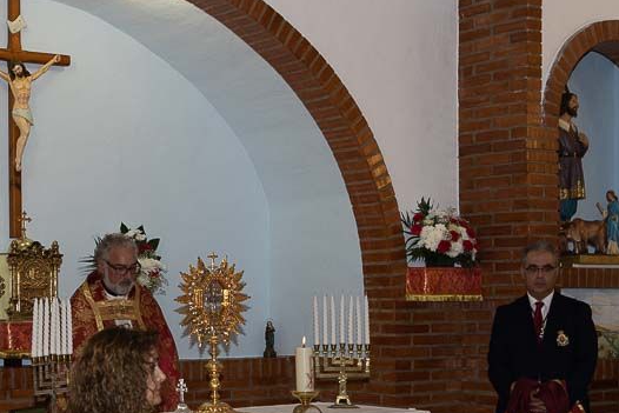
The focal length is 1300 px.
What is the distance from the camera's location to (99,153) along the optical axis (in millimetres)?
9865

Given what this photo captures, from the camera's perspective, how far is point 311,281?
9905 mm

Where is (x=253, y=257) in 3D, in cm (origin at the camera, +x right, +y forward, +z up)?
(-45, 1040, -40)

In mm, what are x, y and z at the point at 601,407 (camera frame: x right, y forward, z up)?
(2044, 9235, -1414)

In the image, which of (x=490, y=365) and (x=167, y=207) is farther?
(x=167, y=207)

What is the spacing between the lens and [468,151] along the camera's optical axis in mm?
9375

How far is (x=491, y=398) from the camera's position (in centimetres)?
891

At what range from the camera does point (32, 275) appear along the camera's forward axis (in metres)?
9.00

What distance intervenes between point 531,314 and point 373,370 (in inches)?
53.1

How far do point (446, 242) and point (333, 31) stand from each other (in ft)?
5.28

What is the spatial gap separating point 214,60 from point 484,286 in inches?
98.8

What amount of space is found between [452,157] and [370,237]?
2.89ft

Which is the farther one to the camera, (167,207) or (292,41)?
(167,207)

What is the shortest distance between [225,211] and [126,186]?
2.74 feet

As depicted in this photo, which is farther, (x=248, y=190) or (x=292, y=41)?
(x=248, y=190)

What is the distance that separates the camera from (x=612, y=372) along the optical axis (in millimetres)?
9187

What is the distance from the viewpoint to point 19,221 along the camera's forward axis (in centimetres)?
917

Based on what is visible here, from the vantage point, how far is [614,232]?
10129 millimetres

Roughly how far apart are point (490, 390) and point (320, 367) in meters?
2.04

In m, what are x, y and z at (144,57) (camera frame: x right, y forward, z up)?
(-1.28, 10.06, 1.15)

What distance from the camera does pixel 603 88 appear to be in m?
10.7
